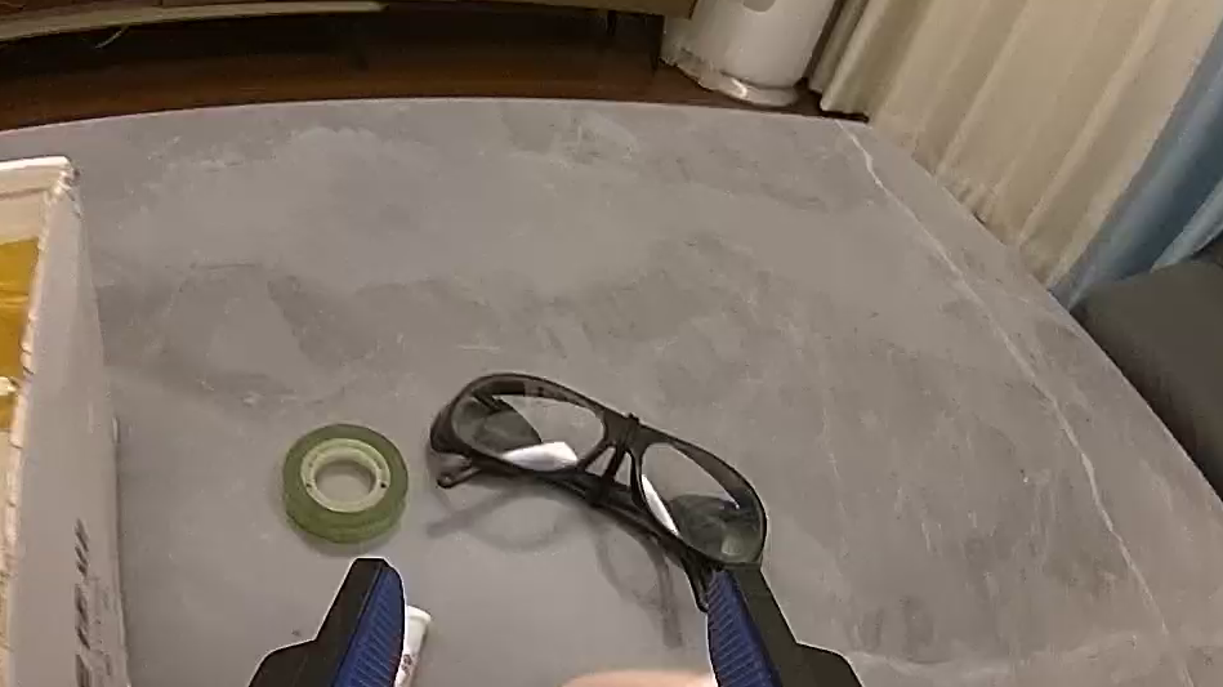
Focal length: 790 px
the green tape roll width	0.047m
